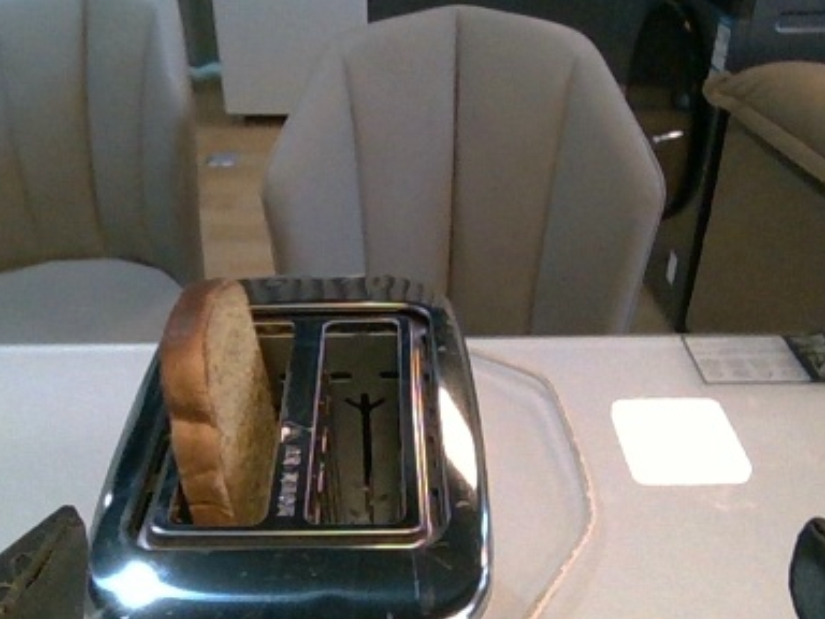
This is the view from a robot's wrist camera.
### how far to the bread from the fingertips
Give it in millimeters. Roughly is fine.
258 millimeters.

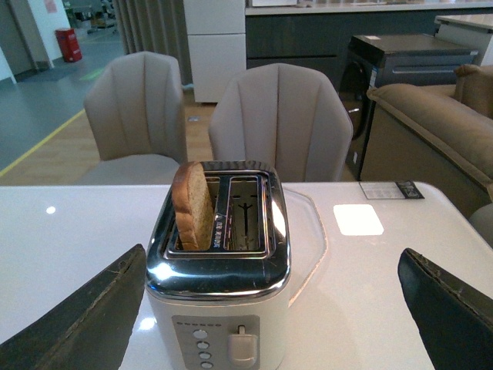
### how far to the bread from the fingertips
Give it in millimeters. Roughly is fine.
257 millimeters.

